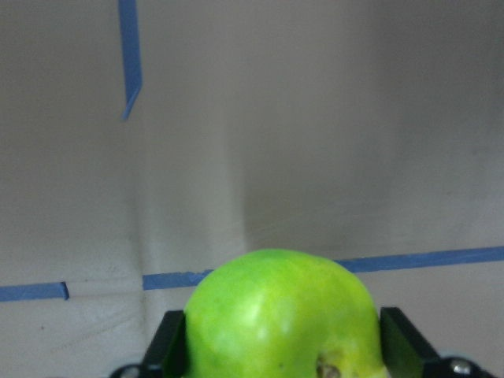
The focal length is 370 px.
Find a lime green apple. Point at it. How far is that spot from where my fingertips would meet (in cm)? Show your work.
Where the fingertips would meet: pixel (280, 320), depth ≈ 16.0 cm
Lime green apple: pixel (279, 313), depth ≈ 12.6 cm
Forward = object depth − fingertip depth = 12.6 − 16.0 = -3.4 cm
Right of the fingertips ≈ -0.3 cm
Down from the fingertips ≈ -1.5 cm
Total distance = √(forward² + right² + down²) = √((-3.4)² + (-0.3)² + (-1.5)²) = 3.7 cm
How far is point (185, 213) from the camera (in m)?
0.224
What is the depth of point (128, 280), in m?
0.228
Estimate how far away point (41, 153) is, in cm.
21.3
